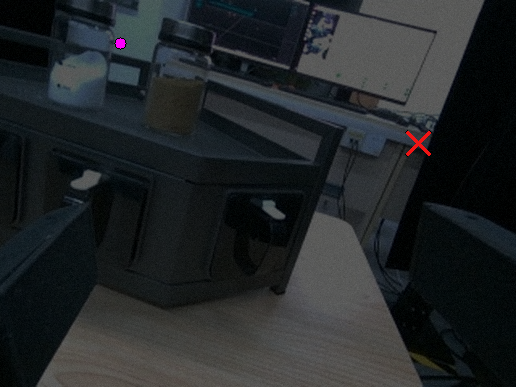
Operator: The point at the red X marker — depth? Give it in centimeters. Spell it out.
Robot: One hundred fifty-five centimetres
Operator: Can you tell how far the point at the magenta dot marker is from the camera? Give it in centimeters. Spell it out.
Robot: One hundred eighty centimetres
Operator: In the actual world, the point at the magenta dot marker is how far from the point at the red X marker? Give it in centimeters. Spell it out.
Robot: One hundred fifty-four centimetres
